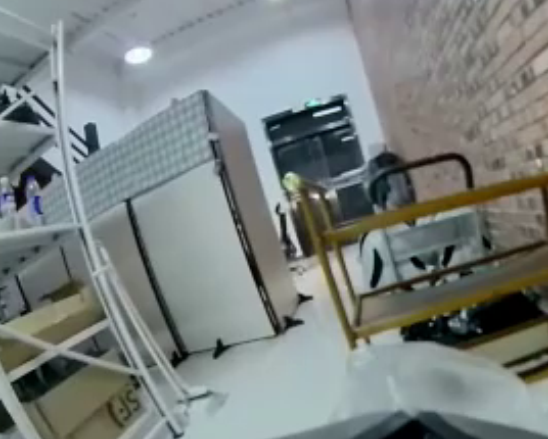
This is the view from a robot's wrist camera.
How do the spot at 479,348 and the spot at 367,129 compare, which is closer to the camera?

Between the spot at 367,129 and the spot at 479,348, the nearer to the camera turns out to be the spot at 479,348.

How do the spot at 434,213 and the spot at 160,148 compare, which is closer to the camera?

Between the spot at 160,148 and the spot at 434,213, the nearer to the camera turns out to be the spot at 434,213.

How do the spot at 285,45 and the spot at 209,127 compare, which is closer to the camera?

Between the spot at 209,127 and the spot at 285,45, the nearer to the camera turns out to be the spot at 209,127.

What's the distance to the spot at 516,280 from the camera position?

The z-distance from the camera to the spot at 516,280 is 1.7 ft.

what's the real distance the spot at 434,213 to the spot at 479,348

The segment joining the spot at 434,213 and the spot at 479,348 has a length of 1.9 ft.

